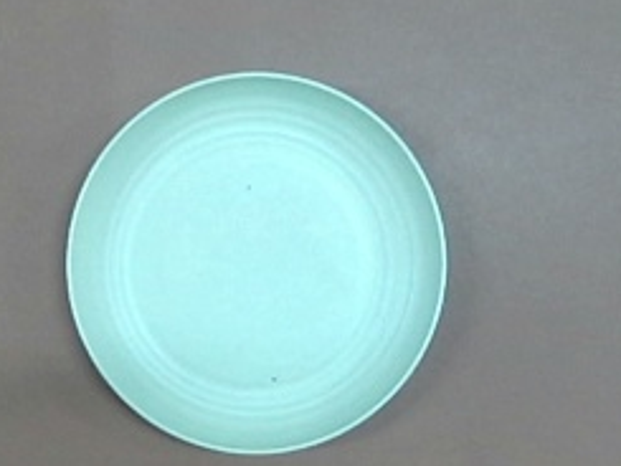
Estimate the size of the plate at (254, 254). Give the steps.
Physical size ≈ 22.4 cm
Opposite edges: (256, 74), (256, 452)
Apparent size = 452 - 74 = 378 px
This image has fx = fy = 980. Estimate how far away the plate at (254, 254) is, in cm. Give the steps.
Depth = focal length × physical size / apparent size = 980 × 22.4 / 378 = 58.1 cm
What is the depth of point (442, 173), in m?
0.591
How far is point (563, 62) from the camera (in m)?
0.581
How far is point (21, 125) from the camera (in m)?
0.589
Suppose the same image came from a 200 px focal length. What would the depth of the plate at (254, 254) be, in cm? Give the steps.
Depth = focal length × physical size / apparent size = 200 × 22.4 / 378 = 11.9 cm
